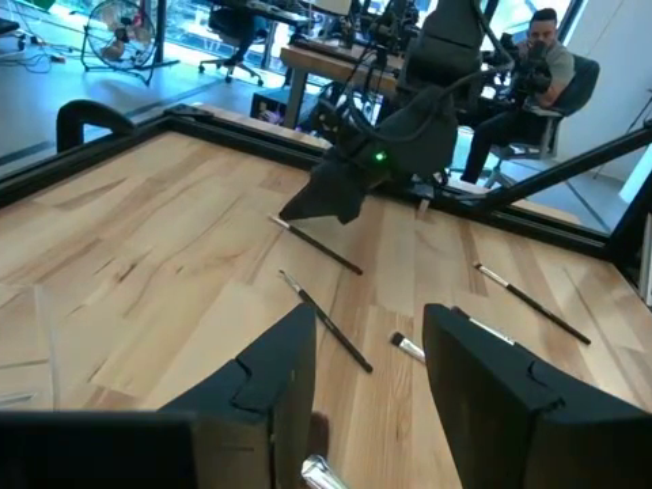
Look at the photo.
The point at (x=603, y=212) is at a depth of 333.8 centimetres.
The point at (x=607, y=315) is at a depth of 51.8 centimetres.
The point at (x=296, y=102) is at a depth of 181.2 centimetres.
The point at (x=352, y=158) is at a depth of 45.3 centimetres.
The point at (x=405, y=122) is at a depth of 41.1 centimetres.
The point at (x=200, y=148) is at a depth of 66.0 centimetres.
